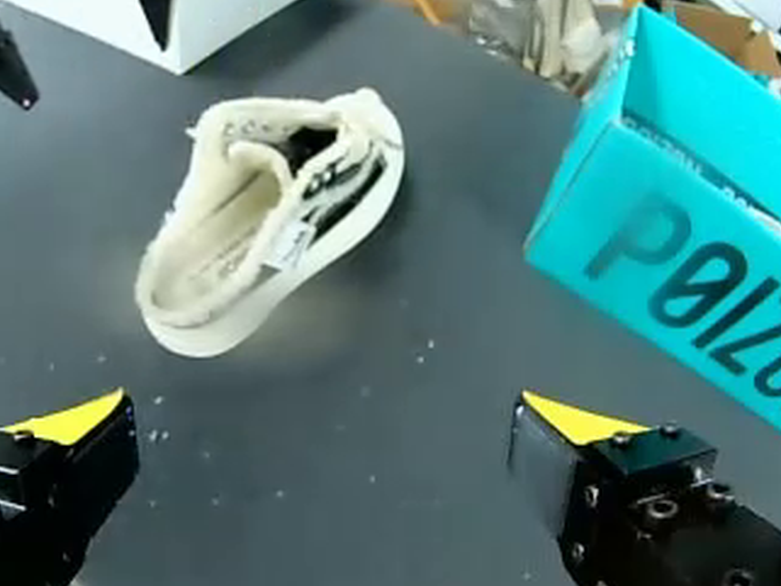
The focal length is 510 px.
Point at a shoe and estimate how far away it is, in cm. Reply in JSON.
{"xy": [290, 183], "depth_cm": 31.1}
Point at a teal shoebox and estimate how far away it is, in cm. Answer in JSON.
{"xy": [662, 120], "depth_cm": 49.6}
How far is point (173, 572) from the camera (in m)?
0.235
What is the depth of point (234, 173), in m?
0.351
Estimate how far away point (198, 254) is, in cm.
33.7
